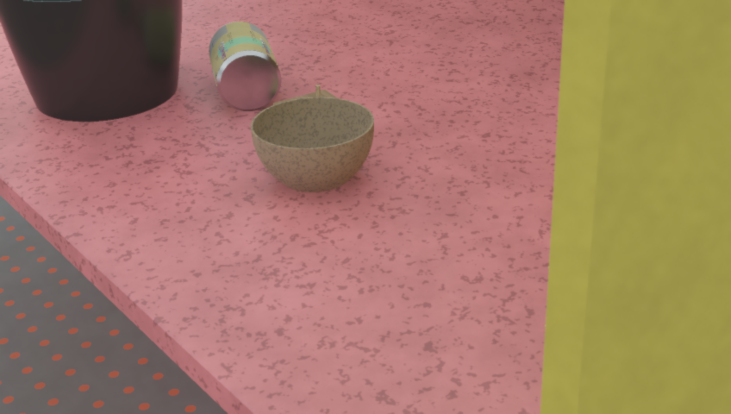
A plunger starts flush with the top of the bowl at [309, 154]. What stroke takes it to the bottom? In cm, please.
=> 6
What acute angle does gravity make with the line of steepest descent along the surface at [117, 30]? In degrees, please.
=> 7
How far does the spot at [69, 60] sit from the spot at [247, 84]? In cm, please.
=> 20
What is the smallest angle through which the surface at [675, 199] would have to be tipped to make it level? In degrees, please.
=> 90
